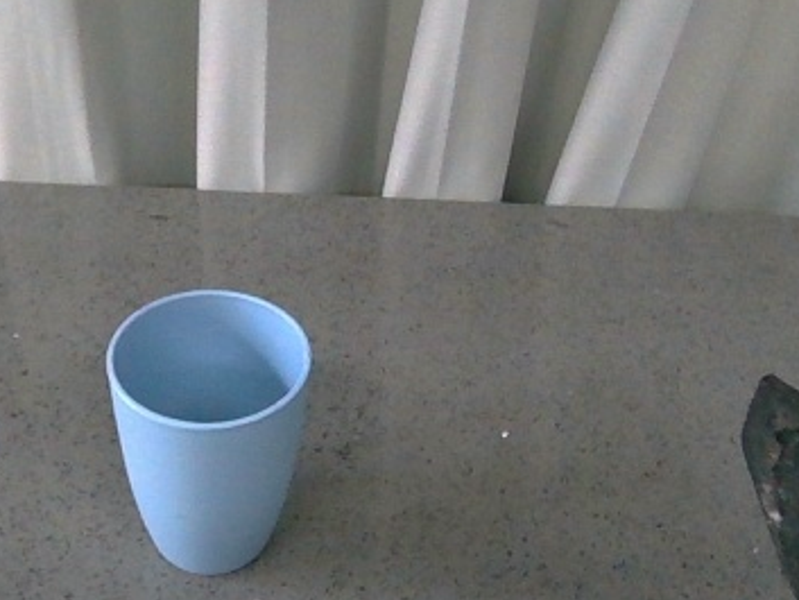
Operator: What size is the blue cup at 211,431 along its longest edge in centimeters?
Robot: 11.6 centimetres.
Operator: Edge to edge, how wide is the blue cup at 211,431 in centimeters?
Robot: 7.2 centimetres.
